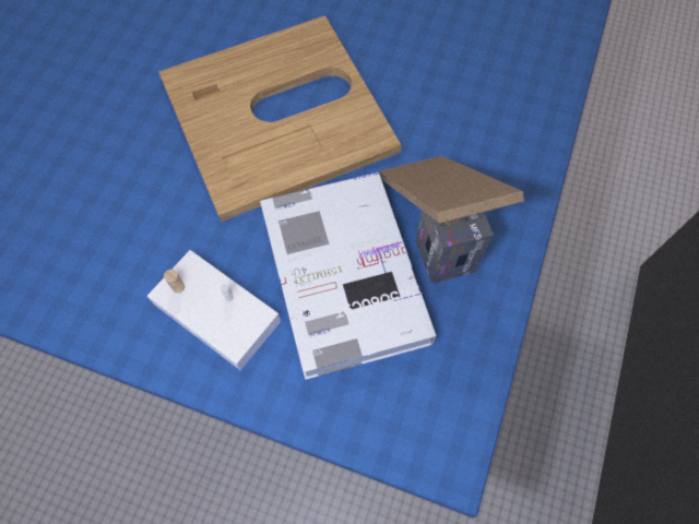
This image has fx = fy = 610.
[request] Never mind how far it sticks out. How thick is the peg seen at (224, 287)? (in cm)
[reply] 0.8 centimetres
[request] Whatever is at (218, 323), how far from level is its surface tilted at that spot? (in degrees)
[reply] 0°
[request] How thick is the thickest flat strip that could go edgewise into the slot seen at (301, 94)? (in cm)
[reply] 4.8 centimetres
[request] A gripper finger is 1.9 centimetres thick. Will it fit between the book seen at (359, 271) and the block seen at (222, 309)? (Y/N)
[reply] N
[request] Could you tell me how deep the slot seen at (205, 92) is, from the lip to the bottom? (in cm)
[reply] 1.0 centimetres
